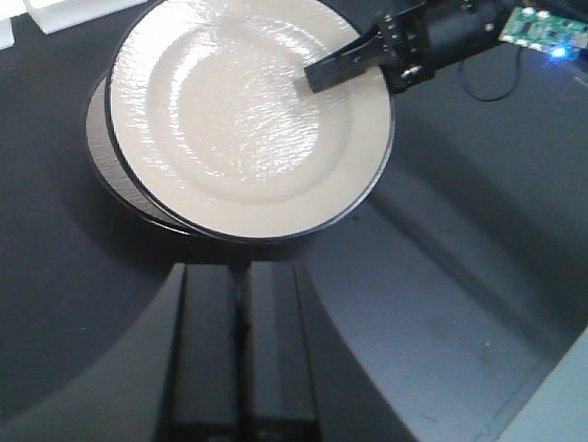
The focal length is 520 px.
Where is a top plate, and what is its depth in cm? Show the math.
Position in the image: (224, 137)
Endpoints: (108, 110), (391, 110)
Size in the image = 391 - 108 = 283 px
True size: about 21.5 cm
Distance from the camera = focal length * true size / size in the image = 520 * 21.5 / 283 = 39.5 cm
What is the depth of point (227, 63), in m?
0.428
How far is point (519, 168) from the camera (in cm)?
53.5
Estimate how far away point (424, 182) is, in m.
0.508
